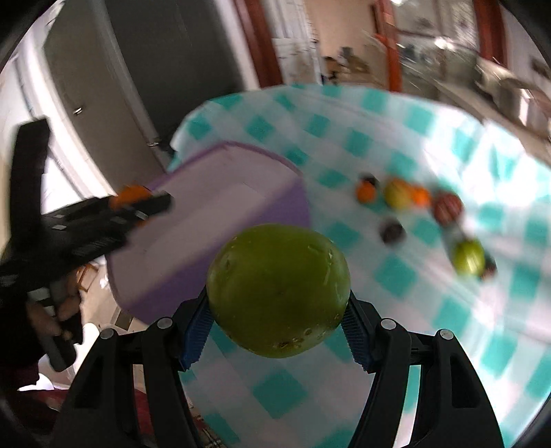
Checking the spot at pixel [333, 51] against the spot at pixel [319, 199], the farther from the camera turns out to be the spot at pixel [333, 51].
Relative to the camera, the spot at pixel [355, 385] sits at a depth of 0.18 metres.
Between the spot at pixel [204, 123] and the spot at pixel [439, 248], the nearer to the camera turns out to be the spot at pixel [439, 248].
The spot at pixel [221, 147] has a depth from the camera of 0.40 metres.
